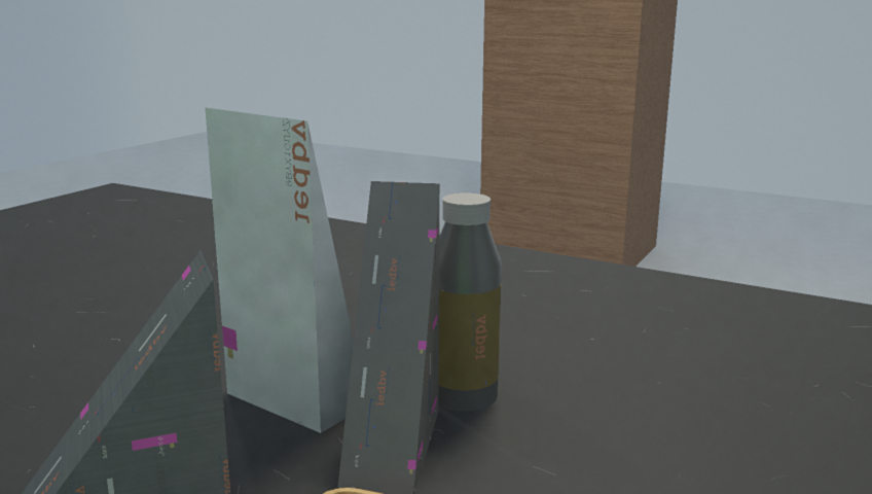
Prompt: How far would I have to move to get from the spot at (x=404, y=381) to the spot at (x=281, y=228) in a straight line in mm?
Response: 115

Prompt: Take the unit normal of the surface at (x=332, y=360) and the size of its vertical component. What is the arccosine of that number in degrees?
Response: 90

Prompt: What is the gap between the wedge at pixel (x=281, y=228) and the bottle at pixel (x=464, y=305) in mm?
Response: 42

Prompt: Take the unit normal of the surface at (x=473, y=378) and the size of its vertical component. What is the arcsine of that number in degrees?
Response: 0

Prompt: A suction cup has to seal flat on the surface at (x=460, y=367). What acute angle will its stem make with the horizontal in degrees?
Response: 0

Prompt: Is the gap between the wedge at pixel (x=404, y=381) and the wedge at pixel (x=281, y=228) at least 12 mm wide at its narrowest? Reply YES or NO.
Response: NO

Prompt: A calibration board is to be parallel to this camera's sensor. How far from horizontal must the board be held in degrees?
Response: 73

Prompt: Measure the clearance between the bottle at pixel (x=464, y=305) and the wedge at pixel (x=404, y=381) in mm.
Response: 5

